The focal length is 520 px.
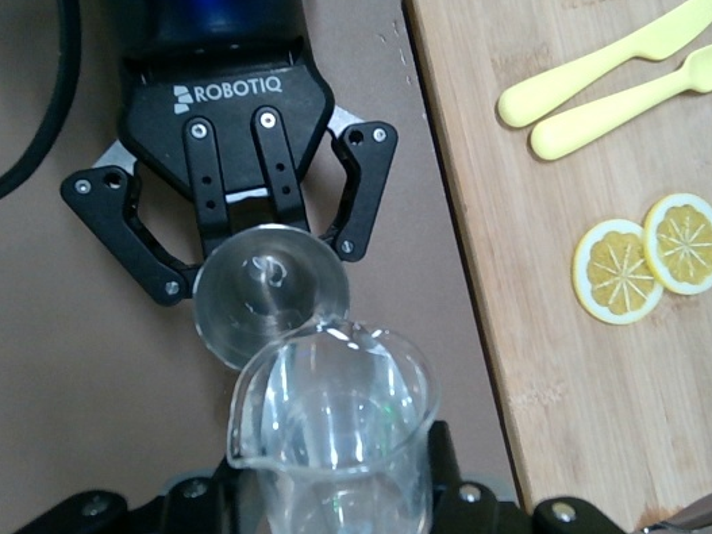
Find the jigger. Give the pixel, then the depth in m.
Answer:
(272, 292), 0.174 m

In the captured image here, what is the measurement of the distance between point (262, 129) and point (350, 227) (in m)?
0.048

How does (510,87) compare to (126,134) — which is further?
(510,87)

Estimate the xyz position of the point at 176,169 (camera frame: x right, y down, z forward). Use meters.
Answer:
(-0.061, -0.033, 0.180)

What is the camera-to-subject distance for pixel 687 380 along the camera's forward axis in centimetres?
29.5

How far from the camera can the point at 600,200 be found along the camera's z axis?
28.6 cm

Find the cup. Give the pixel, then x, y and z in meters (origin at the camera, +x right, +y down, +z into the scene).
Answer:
[333, 452], at (-0.006, 0.048, 0.136)

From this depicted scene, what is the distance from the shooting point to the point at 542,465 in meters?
0.283

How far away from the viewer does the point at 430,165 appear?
292 mm

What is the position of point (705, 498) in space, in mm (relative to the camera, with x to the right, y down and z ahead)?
(216, 143, 311)

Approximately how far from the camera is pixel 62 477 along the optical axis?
26.7cm

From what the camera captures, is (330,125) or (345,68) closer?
(330,125)

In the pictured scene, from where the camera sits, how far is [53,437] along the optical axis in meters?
0.267

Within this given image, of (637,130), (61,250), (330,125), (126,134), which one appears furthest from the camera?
(637,130)

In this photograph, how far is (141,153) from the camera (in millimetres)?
180

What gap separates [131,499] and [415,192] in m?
0.218

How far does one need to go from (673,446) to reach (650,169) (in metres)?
0.161

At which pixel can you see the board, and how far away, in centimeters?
(489, 271), 27.9 centimeters

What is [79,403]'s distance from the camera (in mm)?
268

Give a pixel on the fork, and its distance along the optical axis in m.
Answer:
(651, 91), 0.281 m

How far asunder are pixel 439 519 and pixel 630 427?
0.234m
